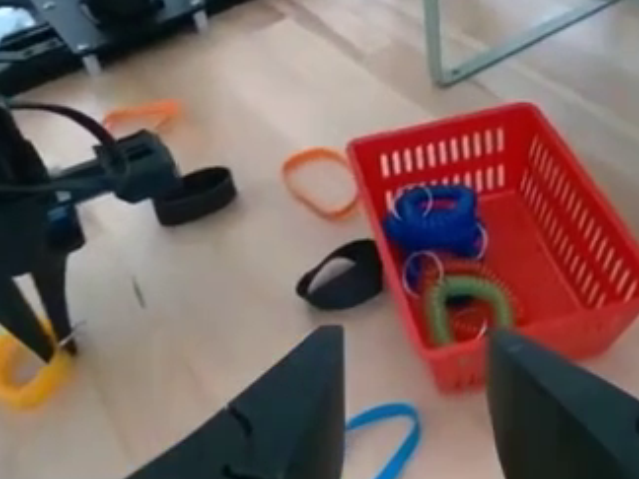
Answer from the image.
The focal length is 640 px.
Which one's nearer, the spot at pixel (513,133) or the spot at pixel (434,16)? Answer in a sentence. Measured from the camera, the closer of the spot at pixel (513,133) and the spot at pixel (434,16) is the spot at pixel (513,133).
Is the spot at pixel (249,202) less than 0.2 meters out from the lens? True or false? false
So how far is the spot at pixel (409,89) from the spot at pixel (330,363)? Roughly is fine. Answer in a sentence. Going straight from the spot at pixel (409,89) to the spot at pixel (330,363) covers 0.43 meters.
the spot at pixel (561,407) vs the spot at pixel (409,89), which is further away
Answer in a sentence. Of the spot at pixel (561,407) and the spot at pixel (409,89), the camera is farther from the spot at pixel (409,89).
Quick one: depth of the spot at pixel (460,54)? Roughly is fine. Answer in a sentence. Relative to the camera, the spot at pixel (460,54) sits at a depth of 0.51 meters.
For this image, determine the depth of the spot at pixel (330,363). Roughly is fine. Answer in a sentence. The estimated depth of the spot at pixel (330,363) from the camera is 0.09 meters.
